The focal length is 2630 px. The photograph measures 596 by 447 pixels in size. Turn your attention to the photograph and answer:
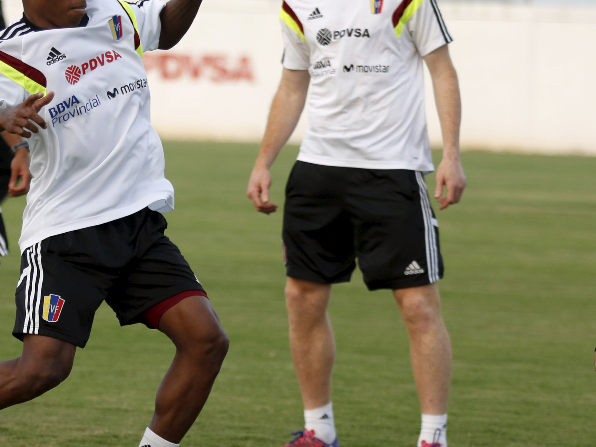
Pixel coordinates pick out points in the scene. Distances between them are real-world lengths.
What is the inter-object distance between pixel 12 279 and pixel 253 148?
39575 mm

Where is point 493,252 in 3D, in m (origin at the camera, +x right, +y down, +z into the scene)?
(2.05, 0.31, 27.75)

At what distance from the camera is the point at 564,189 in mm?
43518

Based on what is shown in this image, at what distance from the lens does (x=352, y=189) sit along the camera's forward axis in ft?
41.0

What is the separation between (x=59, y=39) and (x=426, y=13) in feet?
10.4

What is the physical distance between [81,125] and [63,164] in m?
0.16

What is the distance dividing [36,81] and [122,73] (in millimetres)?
461

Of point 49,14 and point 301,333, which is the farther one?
point 301,333

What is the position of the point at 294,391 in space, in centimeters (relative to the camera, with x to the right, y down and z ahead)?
(-2, 97, 1509)

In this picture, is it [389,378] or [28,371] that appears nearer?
[28,371]

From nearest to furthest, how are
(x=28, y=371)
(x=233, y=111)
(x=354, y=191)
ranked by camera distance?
1. (x=28, y=371)
2. (x=354, y=191)
3. (x=233, y=111)

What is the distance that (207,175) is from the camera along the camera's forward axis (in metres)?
44.3

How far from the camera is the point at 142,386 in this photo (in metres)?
15.1

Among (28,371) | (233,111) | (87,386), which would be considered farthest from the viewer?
(233,111)

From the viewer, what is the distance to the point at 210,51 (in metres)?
71.4

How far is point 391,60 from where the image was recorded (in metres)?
12.6

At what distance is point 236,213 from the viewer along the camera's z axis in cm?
3353

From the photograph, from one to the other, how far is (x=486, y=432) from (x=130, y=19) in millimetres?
3978

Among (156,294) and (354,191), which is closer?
(156,294)

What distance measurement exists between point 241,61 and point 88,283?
61.6 metres

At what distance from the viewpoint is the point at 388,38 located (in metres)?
12.5

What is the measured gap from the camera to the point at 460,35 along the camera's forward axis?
230 ft

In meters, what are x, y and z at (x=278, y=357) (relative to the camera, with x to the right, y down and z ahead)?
(-0.13, 0.87, 17.12)
